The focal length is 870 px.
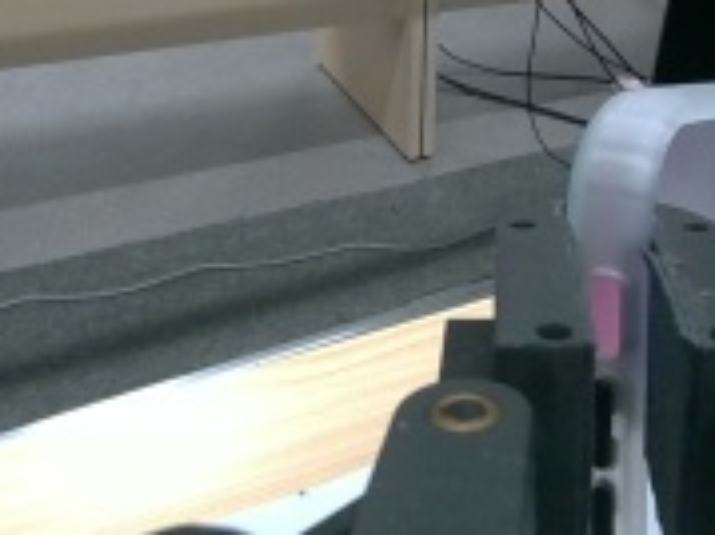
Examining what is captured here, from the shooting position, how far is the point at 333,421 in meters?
0.421

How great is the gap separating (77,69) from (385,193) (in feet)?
3.047

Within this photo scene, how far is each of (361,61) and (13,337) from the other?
903mm

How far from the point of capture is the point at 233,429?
0.423 meters

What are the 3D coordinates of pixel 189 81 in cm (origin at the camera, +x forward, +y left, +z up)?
(219.0, 39.4, 45.1)

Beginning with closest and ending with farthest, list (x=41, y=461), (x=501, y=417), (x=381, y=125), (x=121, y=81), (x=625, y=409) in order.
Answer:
(x=501, y=417) → (x=625, y=409) → (x=41, y=461) → (x=381, y=125) → (x=121, y=81)

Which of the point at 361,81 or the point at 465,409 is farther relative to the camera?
the point at 361,81

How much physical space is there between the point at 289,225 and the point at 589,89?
2.927ft

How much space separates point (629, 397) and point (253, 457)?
32.1cm

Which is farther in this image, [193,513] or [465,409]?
[193,513]

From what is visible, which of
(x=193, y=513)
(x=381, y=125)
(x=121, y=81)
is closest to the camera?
(x=193, y=513)

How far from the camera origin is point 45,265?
1633mm

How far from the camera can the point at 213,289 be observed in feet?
5.120

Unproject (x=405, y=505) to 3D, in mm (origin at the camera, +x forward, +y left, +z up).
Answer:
(63, -4, -17)

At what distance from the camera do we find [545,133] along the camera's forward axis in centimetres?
195.0

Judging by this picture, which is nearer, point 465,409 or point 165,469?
point 465,409

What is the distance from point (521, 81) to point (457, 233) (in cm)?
69.3

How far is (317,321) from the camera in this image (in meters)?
1.481

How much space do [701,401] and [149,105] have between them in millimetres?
2113

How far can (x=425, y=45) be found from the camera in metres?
1.704

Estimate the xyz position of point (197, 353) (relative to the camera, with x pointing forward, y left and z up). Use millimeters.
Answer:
(1442, 240, -132)

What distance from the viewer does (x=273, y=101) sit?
83.05 inches

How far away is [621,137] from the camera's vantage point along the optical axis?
0.108 metres
